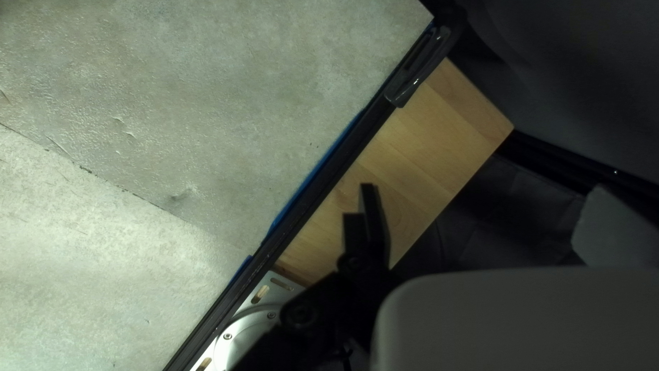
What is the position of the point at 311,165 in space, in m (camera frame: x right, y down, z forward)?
(-0.019, -0.021, 0.376)

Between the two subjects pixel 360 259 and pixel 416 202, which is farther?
pixel 416 202

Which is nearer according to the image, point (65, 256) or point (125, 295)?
point (65, 256)

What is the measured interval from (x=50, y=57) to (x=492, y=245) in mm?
1288

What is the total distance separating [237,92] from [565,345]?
12.61 inches

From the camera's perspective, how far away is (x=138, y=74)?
1.031 ft

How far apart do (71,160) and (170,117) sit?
0.096 m

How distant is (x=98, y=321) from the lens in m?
0.393

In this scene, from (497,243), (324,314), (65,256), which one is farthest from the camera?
(497,243)

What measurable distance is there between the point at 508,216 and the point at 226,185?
45.08 inches

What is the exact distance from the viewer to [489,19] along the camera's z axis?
30.6 centimetres

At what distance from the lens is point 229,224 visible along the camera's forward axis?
1.253 feet

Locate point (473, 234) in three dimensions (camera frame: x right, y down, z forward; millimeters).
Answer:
(515, 176, 1307)

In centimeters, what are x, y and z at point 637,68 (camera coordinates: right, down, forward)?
(20.2, -7.7, 24.0)

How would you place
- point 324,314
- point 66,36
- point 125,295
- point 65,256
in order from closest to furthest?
point 324,314 < point 66,36 < point 65,256 < point 125,295

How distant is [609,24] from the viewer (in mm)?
231

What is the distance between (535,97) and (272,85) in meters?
0.246

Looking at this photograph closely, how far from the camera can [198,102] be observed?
0.332 metres

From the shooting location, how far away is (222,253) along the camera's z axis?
0.393m

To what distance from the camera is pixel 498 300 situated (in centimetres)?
7.5

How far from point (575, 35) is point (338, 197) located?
247 mm

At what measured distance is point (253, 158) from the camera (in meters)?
0.362

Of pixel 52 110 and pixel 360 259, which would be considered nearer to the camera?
pixel 360 259
